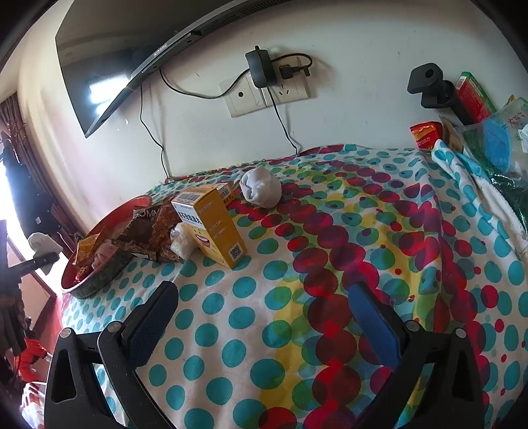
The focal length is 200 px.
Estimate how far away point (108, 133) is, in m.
0.543
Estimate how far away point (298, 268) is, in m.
0.188
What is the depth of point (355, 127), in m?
0.326
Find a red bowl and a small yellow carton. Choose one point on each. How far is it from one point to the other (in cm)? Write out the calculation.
Red bowl: at (123, 213), depth ≈ 49.3 cm
Small yellow carton: at (200, 207), depth ≈ 17.4 cm
Difference across the image ≈ 35.3 cm
Depth difference = 49.3 − 17.4 = 31.9 cm
Total distance = √(difference across the image² + depth difference²) = √(35.3² + 31.9²) = 47.6 cm
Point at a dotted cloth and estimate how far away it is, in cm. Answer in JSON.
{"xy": [263, 344], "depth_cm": 13.9}
